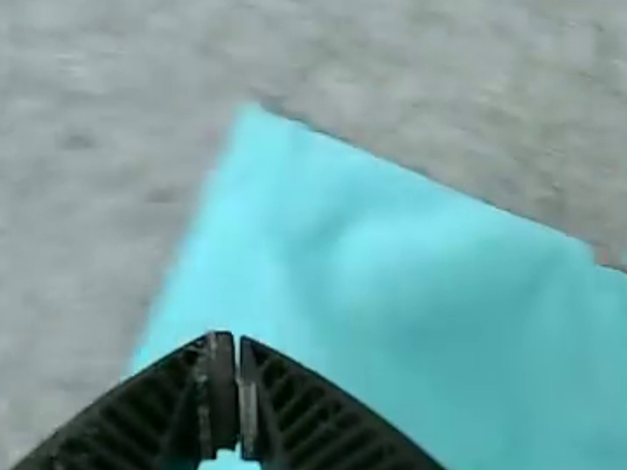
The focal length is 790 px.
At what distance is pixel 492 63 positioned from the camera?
25.3 centimetres

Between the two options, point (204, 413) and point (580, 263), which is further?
point (580, 263)

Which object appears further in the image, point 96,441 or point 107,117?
point 107,117

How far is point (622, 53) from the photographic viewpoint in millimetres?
261

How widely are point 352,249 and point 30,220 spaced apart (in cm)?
9.2

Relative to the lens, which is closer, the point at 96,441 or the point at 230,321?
the point at 96,441

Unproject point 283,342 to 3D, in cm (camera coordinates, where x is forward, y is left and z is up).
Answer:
(22.4, 0.9, -3.0)

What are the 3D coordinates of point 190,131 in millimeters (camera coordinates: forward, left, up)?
(230, 36, 30)

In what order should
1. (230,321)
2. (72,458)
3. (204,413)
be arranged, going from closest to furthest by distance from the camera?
(72,458) → (204,413) → (230,321)

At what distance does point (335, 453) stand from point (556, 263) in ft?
0.533

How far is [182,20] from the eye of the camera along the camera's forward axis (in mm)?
236

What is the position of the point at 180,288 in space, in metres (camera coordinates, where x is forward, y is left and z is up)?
(0.222, 0.038, -0.015)

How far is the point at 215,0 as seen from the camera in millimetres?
239

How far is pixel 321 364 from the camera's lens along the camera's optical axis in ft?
0.738

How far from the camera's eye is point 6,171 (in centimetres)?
21.8

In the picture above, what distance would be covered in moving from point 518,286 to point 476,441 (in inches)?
1.86

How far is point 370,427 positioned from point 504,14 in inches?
7.38

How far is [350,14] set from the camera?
247 millimetres

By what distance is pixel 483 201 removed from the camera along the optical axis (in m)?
0.244

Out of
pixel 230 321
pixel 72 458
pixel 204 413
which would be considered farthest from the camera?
pixel 230 321

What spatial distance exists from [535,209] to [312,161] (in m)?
0.070

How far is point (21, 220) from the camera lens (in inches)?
8.53

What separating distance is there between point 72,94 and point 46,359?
0.075 m
